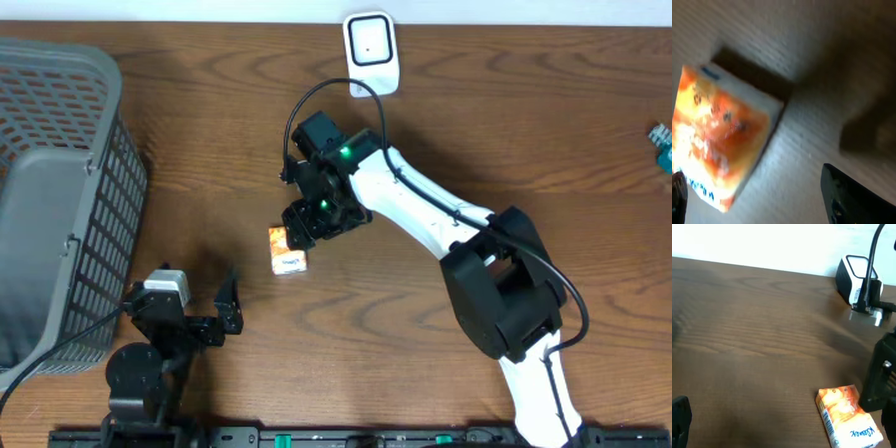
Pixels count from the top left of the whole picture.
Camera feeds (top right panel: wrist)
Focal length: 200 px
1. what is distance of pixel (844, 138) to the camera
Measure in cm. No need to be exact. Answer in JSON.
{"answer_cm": 11}
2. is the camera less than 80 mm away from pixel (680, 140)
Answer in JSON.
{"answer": false}
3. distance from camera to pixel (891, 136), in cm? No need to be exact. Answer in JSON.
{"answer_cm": 10}
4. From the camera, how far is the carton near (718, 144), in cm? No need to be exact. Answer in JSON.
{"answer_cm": 9}
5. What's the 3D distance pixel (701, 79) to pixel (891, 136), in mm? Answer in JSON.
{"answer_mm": 92}
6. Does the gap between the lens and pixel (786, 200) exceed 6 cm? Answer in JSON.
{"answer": true}
